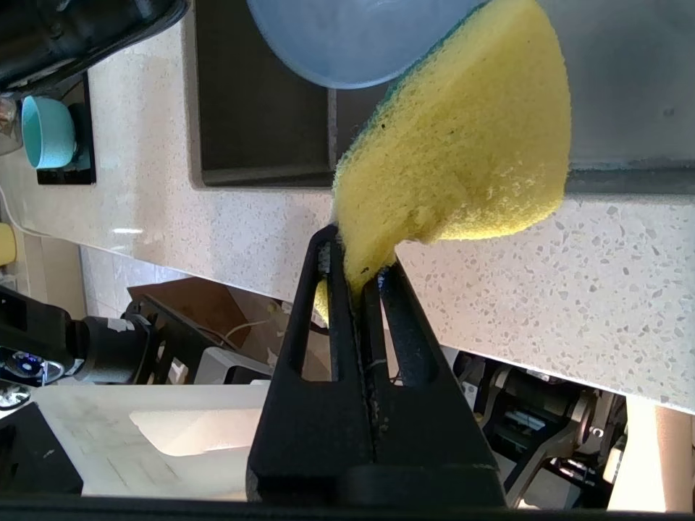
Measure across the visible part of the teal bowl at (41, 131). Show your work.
Real size ≈ 8.5 cm
Edges: (23, 134), (74, 128)
Apparent size = √((74 − 23)² + (134 − 128)²) = 51 px
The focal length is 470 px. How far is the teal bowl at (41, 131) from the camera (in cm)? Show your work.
Depth = focal length × real size ÷ apparent size = 470 × 8.5 ÷ 51 = 78.3 cm
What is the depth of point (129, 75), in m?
0.607
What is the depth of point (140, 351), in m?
0.624
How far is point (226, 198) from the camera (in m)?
0.474
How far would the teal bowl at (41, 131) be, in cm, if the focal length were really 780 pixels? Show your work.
Depth = focal length × real size ÷ apparent size = 780 × 8.5 ÷ 51 = 130.0 cm
